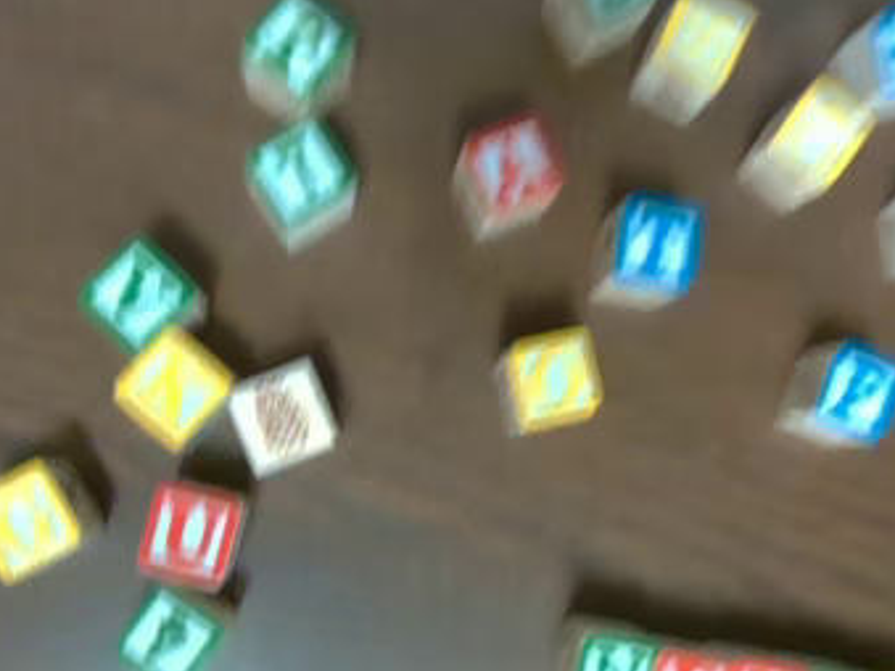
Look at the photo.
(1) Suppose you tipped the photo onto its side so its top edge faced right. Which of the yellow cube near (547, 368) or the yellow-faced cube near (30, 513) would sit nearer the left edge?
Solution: the yellow-faced cube
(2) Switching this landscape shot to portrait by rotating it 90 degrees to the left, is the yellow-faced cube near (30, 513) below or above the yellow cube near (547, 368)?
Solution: below
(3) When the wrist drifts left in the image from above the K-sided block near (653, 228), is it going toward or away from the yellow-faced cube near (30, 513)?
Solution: toward
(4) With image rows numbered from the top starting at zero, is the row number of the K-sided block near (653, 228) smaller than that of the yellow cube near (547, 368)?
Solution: yes
